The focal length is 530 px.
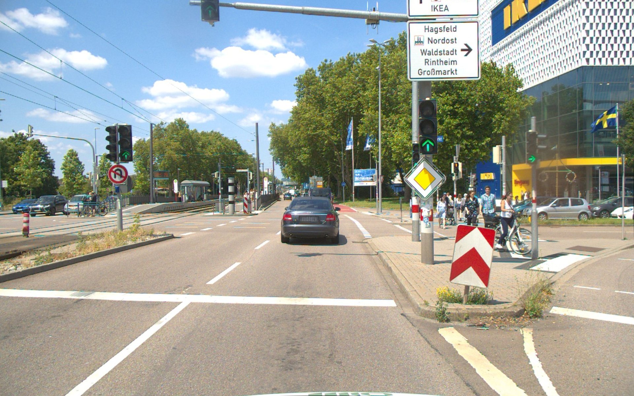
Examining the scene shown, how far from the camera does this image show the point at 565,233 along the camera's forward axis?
22688 millimetres

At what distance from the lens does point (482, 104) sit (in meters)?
50.8

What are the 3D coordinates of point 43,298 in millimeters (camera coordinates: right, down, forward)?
(-4024, 1428, 7699)

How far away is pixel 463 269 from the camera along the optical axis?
7031mm

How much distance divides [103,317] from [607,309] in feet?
22.5

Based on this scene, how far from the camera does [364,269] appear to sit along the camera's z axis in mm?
11287

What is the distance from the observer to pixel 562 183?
223ft

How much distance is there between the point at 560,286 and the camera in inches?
378

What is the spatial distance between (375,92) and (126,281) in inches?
2288

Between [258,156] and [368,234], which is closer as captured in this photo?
[368,234]

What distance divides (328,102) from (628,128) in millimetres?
40047

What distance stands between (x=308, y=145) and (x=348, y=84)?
385 inches

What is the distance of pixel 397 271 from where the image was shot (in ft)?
33.5

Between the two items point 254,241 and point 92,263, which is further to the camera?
point 254,241

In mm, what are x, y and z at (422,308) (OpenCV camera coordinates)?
(1328, 1446, 7087)

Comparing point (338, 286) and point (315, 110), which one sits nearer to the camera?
point (338, 286)

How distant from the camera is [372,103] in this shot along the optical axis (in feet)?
221

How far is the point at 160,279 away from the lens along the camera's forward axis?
31.5ft

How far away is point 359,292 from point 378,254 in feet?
18.0

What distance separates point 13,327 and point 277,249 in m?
9.13

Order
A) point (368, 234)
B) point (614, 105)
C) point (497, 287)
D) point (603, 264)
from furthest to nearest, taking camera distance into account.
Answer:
point (614, 105)
point (368, 234)
point (603, 264)
point (497, 287)

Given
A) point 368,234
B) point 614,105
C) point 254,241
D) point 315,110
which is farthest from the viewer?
point 315,110

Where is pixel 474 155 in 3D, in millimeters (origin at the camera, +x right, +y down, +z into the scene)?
(14952, -3676, 52266)
